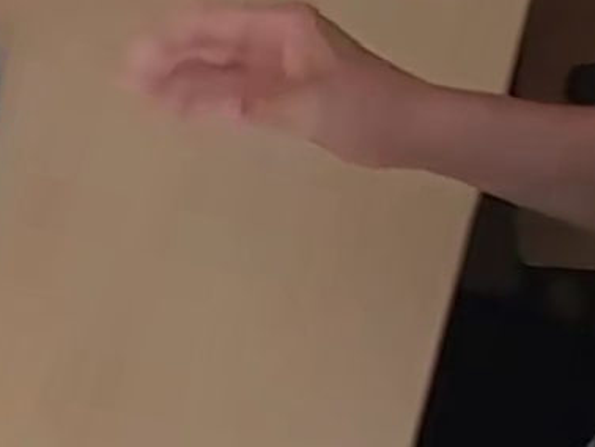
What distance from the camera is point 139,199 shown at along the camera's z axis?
564 millimetres

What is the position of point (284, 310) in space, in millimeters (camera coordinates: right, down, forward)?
(-8, 53, 589)

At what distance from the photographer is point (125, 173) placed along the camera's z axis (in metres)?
0.560

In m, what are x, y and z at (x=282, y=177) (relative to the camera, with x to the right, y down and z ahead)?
(-0.009, -0.028, 0.577)

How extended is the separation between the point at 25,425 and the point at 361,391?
19.4 cm

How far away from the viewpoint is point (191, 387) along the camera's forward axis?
577 mm

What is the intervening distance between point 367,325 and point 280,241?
0.075m

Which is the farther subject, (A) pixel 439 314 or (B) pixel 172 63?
(A) pixel 439 314

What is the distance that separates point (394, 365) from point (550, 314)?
0.944 feet

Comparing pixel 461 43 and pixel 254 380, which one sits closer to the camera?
pixel 254 380

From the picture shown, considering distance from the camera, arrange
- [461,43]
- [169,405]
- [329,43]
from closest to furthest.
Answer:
1. [329,43]
2. [169,405]
3. [461,43]

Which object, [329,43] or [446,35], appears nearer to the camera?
[329,43]

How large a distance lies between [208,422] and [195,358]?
38 mm

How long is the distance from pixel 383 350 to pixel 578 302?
304mm

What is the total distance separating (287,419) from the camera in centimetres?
58.6

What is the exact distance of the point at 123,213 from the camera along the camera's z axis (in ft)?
1.850

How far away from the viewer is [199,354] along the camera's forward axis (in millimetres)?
580

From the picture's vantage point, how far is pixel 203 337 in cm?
58.1

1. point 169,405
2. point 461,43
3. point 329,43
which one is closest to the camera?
point 329,43

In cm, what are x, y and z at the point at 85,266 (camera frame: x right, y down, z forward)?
(-12.1, 2.4, 56.3)

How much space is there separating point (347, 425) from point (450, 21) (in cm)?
36.6

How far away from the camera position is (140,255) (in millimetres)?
570

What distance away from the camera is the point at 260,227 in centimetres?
58.1
